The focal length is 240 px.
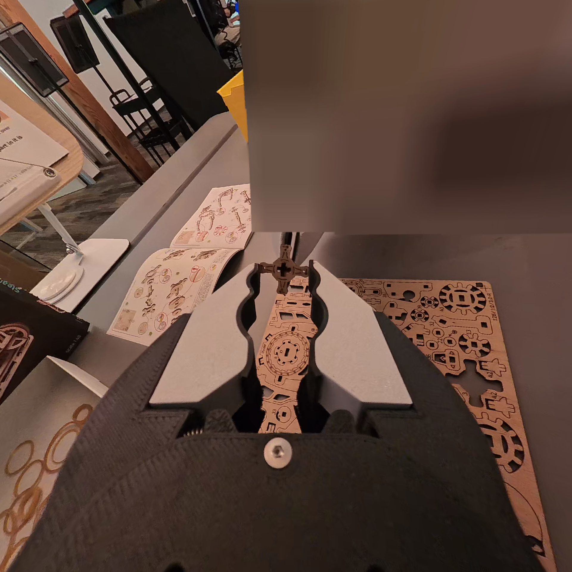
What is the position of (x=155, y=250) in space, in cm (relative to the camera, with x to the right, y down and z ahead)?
(-21.2, -5.8, 38.9)

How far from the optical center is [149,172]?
2708 millimetres

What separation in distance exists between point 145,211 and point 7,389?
35.7 centimetres

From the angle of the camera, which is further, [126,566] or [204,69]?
[204,69]

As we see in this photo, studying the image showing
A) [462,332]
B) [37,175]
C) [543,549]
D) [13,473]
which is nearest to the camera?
[543,549]

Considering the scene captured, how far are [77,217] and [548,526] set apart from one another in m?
3.86

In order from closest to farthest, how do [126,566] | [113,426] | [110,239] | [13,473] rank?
[126,566], [113,426], [13,473], [110,239]

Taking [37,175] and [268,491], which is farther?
[37,175]

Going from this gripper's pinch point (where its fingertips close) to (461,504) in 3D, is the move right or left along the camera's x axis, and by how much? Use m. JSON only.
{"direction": "right", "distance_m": 0.032}

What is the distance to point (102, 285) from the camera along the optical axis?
374 mm

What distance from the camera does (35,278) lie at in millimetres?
2045

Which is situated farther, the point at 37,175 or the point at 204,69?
the point at 204,69

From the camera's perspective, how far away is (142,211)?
495mm

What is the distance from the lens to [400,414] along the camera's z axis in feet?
0.20

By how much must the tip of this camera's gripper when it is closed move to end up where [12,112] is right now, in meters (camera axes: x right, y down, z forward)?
(-0.344, -0.205, 0.149)

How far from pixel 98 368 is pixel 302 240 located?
28.0cm

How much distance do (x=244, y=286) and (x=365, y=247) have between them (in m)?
0.18

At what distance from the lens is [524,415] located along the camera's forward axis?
14.1cm

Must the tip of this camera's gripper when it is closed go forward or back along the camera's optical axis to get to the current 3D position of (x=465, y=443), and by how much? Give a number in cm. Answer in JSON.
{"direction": "back", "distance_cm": 9.8}

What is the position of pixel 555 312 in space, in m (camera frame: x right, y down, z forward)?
(0.187, 0.018, 0.166)

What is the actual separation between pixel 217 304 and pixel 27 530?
0.27 metres

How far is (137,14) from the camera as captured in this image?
0.74 metres

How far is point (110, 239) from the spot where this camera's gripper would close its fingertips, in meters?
0.46

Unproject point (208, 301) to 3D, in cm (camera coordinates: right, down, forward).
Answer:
(-3.3, 0.6, 10.1)

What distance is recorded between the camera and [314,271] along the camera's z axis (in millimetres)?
122

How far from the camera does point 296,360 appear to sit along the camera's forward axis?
203 millimetres

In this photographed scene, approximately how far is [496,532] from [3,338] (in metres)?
0.38
